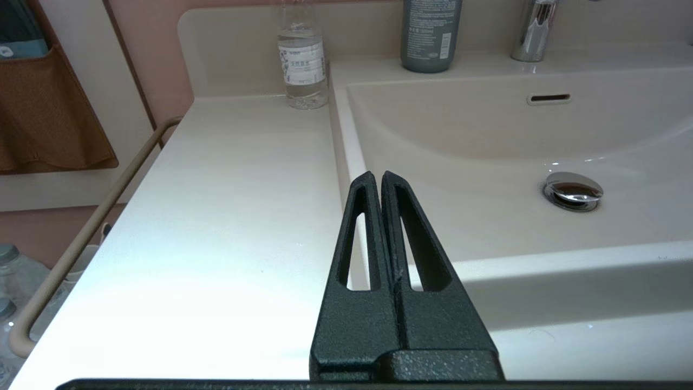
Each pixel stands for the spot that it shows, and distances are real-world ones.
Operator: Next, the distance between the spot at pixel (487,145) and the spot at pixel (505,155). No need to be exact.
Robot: 34 millimeters
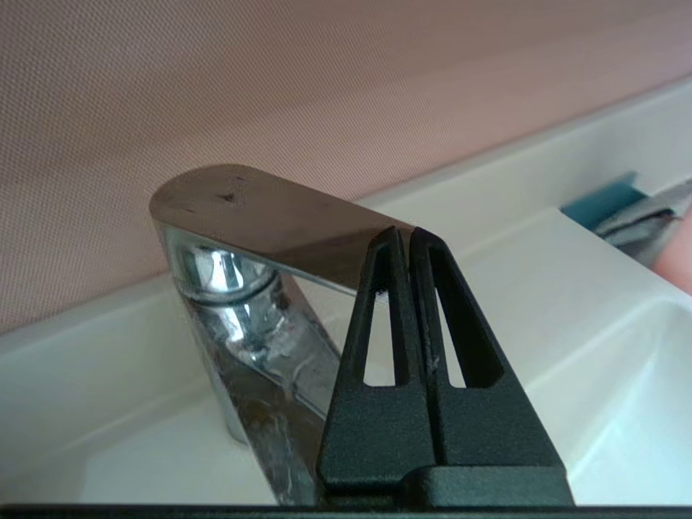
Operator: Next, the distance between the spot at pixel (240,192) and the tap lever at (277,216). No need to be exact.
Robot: 21 millimeters
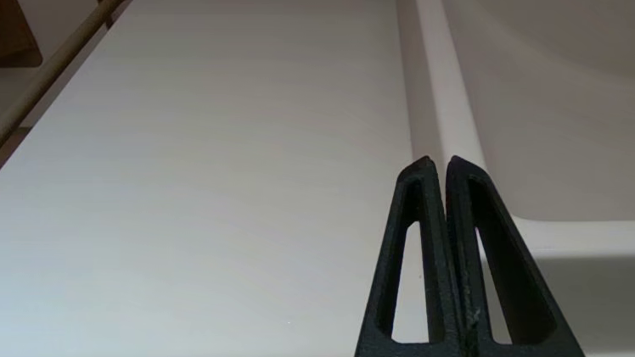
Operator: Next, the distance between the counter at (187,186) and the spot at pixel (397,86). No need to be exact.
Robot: 152 millimeters
